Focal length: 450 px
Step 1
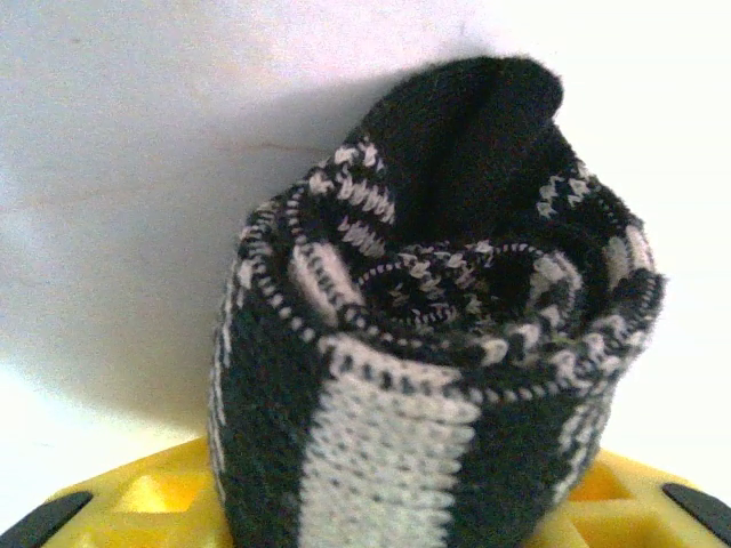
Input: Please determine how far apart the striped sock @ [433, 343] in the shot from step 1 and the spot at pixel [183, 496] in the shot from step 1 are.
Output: That's roughly 4.8 cm.
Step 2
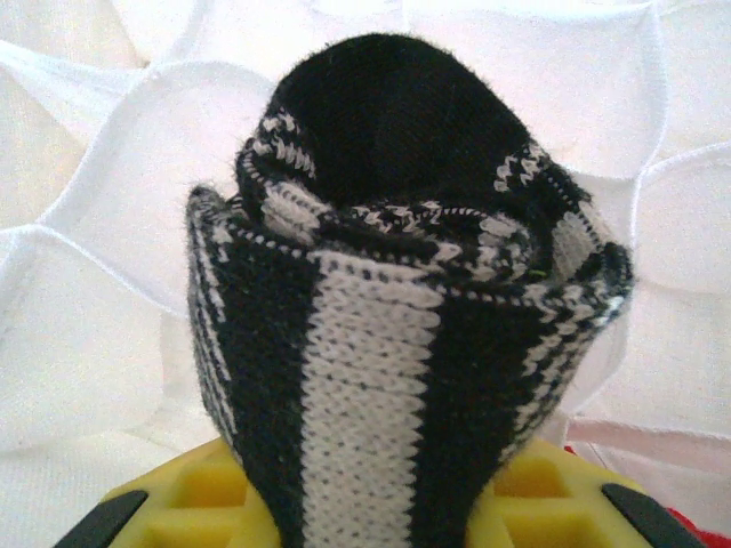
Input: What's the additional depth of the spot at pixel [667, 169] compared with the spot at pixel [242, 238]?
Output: Something like 16.7 cm.
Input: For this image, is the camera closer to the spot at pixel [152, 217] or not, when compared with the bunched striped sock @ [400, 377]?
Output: no
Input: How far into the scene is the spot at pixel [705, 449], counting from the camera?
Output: Somewhere near 16.8 cm.
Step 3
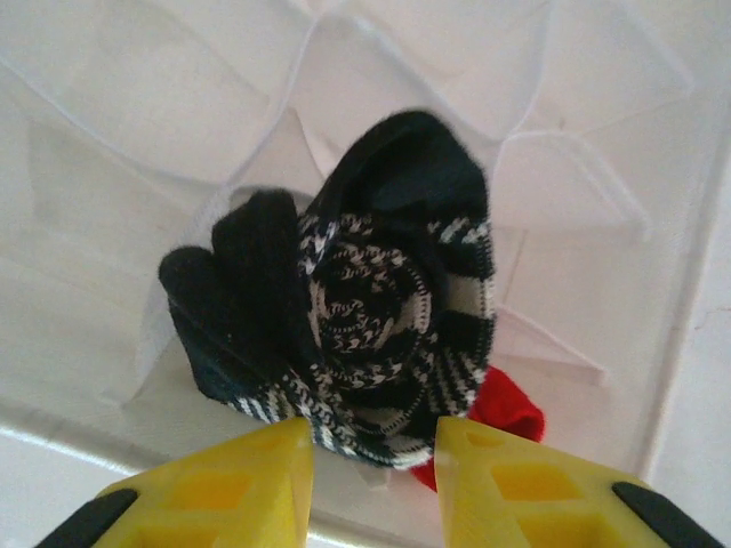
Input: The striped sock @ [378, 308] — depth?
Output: 13.4 cm, roughly.
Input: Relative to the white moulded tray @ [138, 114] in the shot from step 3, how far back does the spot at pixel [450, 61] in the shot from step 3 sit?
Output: Approximately 5.2 cm.
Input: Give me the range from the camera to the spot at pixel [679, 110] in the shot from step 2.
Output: The depth is 22.0 cm.
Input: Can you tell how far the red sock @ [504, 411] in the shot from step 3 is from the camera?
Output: The camera is 14.1 cm from the red sock @ [504, 411] in the shot from step 3.
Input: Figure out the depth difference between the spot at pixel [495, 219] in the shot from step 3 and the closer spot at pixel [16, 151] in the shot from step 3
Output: Something like 7.4 cm.
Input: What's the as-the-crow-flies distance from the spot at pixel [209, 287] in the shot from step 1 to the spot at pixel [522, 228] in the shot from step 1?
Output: It's about 4.3 cm.
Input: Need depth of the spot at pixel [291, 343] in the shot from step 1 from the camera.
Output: Approximately 4.0 cm.
